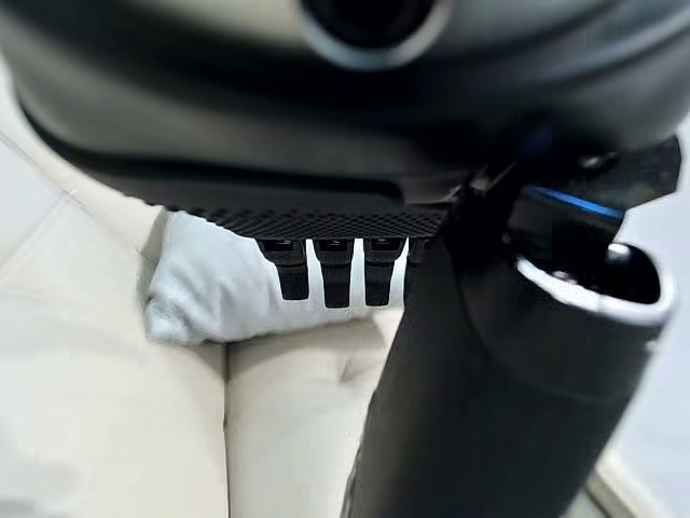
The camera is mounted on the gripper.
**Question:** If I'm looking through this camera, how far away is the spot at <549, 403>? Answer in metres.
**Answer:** 0.060 metres.

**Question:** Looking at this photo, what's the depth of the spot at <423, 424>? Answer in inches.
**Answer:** 2.9 inches.

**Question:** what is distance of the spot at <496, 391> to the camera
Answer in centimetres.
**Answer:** 6.3 centimetres.

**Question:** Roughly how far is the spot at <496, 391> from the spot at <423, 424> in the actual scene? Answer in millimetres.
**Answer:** 20 millimetres.

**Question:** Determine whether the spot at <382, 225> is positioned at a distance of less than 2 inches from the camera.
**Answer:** No.

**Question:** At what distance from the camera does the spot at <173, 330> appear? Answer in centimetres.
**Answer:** 42.9 centimetres.

